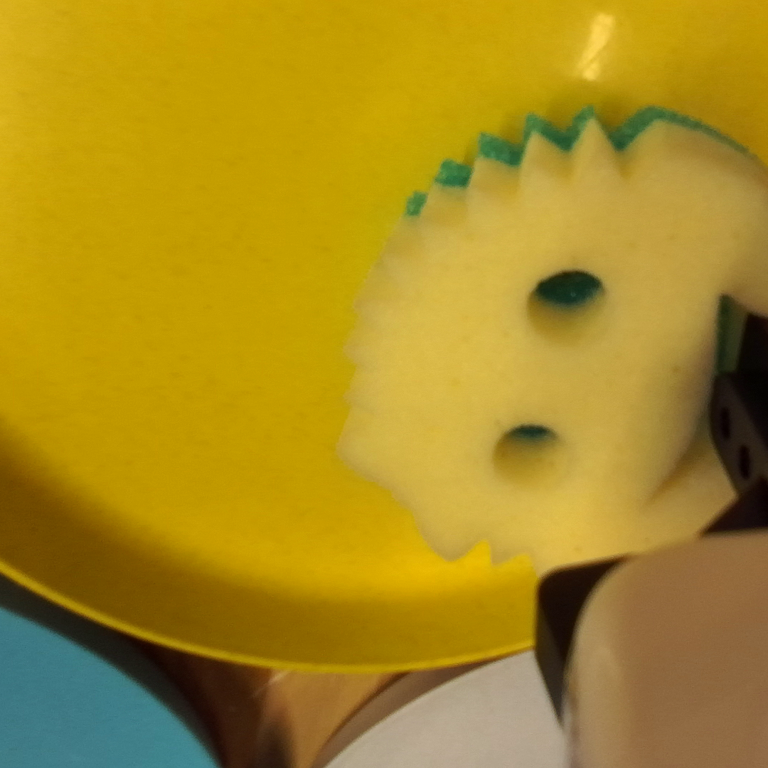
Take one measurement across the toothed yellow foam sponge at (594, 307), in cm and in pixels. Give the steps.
Physical size ≈ 10.1 cm
Edge pixels: (445, 556), (705, 126)
Size in the image = √((705 − 445)² + (556 − 126)²) = 502 px
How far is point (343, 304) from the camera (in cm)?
18.4
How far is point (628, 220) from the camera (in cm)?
13.4
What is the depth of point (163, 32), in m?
0.151
